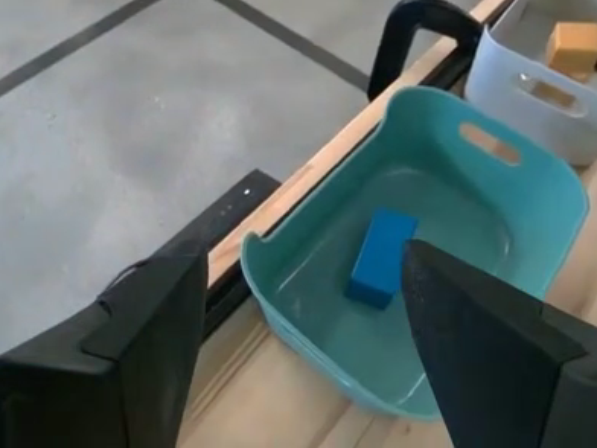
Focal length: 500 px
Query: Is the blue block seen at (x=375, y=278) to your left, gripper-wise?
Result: No
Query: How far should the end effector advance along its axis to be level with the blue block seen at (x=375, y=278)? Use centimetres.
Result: Around 18.0 cm
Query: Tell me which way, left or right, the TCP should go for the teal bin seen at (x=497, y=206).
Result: Right
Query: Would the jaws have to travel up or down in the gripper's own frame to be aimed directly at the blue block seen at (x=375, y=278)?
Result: Down
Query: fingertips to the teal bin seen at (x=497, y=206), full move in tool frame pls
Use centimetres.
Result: 16.0 cm right / 9.0 cm down / 24.2 cm forward
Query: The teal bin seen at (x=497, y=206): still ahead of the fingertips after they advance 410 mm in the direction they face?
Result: No
